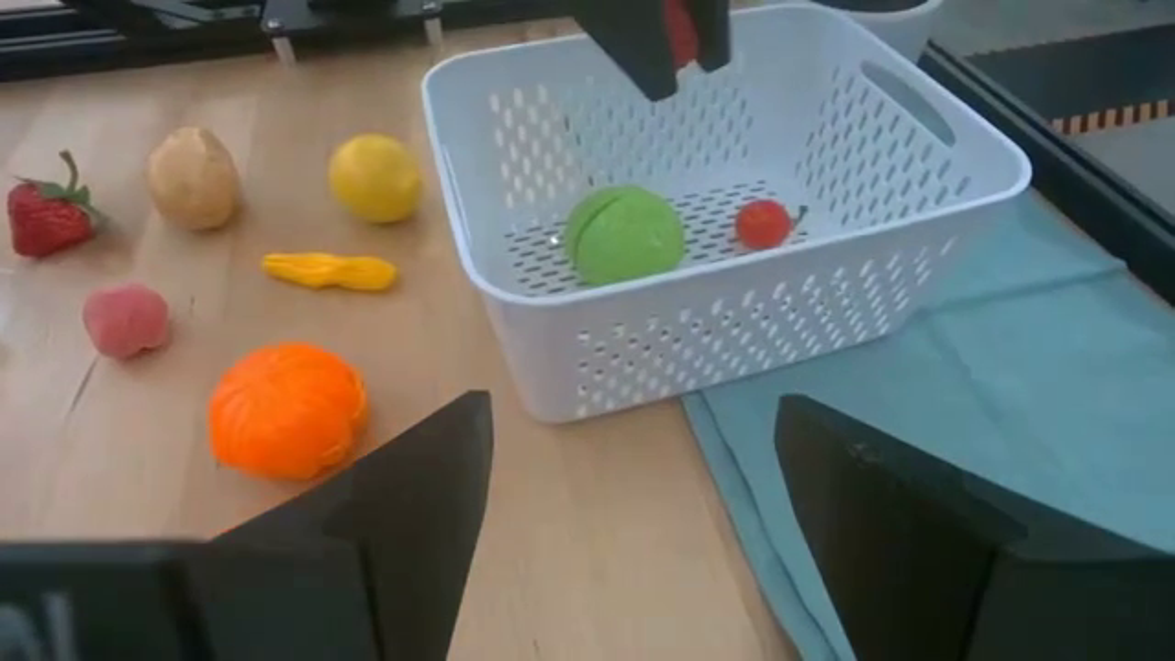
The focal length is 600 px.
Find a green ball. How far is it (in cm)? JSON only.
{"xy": [625, 234], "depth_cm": 25.0}
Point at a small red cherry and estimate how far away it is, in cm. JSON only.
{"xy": [762, 224], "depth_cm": 28.2}
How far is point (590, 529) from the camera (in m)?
0.212
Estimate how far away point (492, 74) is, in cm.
25.9
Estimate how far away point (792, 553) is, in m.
0.202
